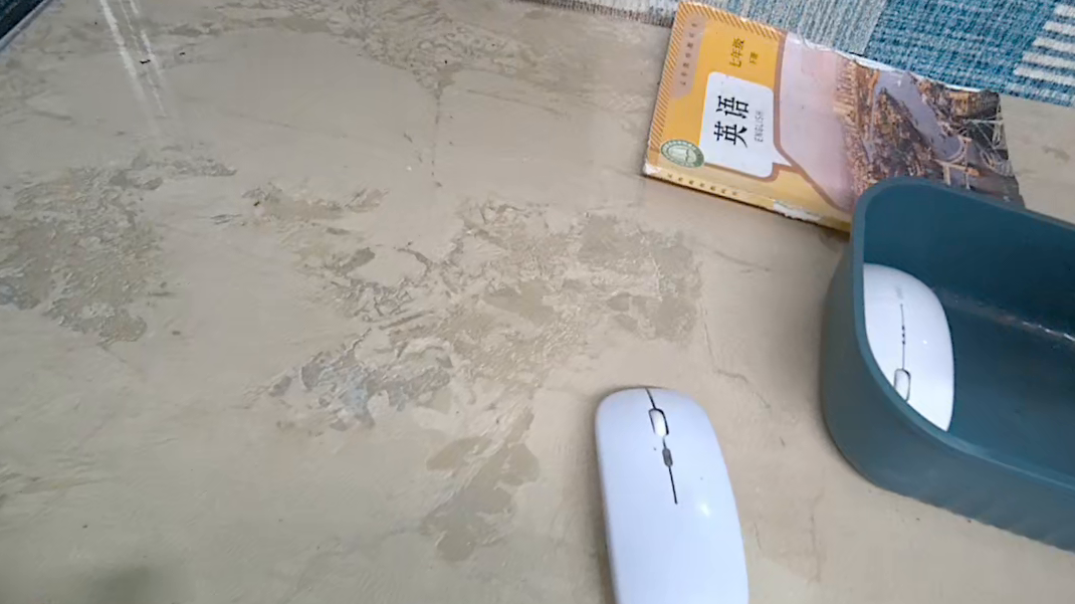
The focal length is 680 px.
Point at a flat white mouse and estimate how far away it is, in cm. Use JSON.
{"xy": [673, 523], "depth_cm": 26.6}
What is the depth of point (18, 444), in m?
0.27
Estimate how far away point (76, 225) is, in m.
0.33
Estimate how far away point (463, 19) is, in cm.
49.3
